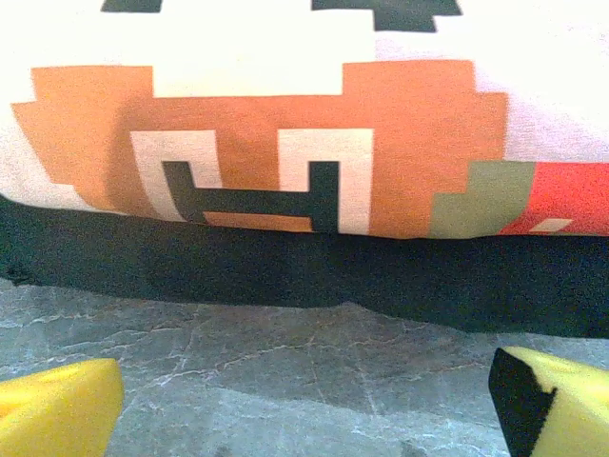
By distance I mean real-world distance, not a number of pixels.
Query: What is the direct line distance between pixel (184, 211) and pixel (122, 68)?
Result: About 0.036 m, straight-line.
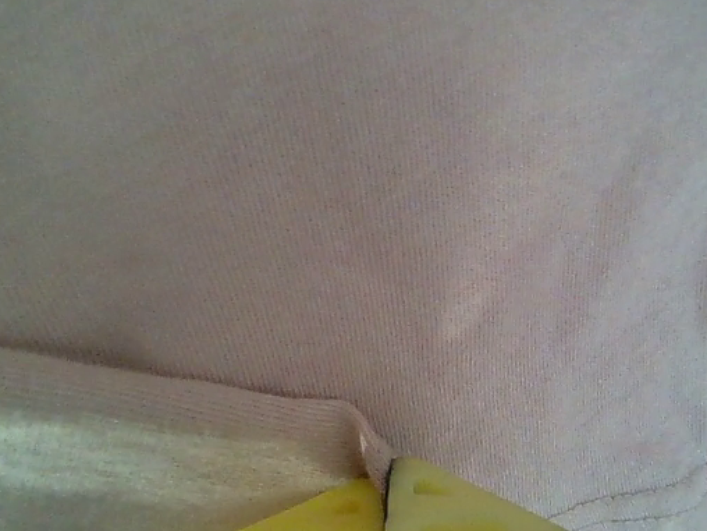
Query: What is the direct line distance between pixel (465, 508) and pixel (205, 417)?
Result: About 0.042 m, straight-line.
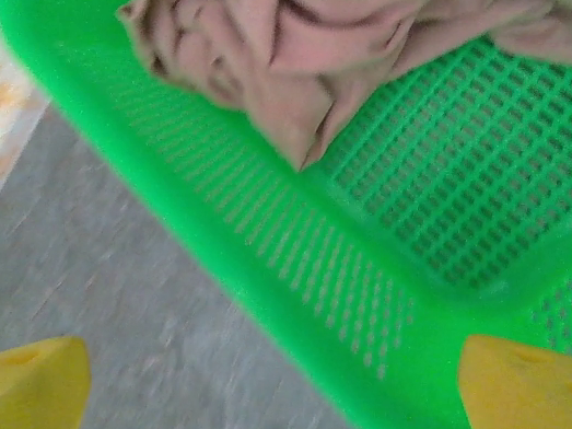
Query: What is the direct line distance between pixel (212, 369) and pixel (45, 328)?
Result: About 0.179 m, straight-line.
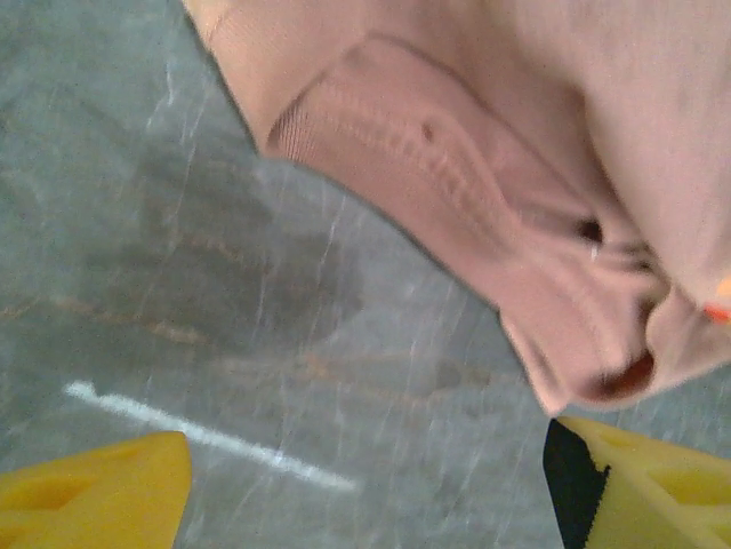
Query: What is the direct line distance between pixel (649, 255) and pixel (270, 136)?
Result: About 0.130 m, straight-line.
